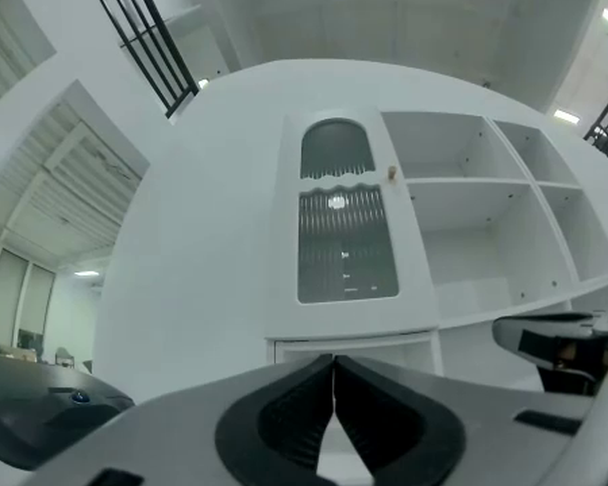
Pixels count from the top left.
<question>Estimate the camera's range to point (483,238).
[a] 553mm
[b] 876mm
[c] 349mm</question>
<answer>a</answer>
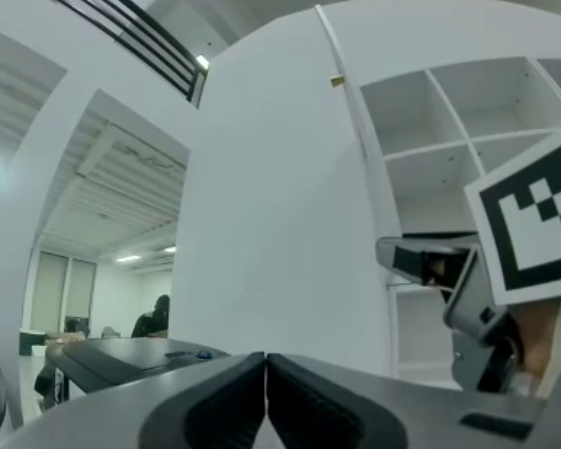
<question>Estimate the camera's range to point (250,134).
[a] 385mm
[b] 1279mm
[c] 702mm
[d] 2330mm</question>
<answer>b</answer>
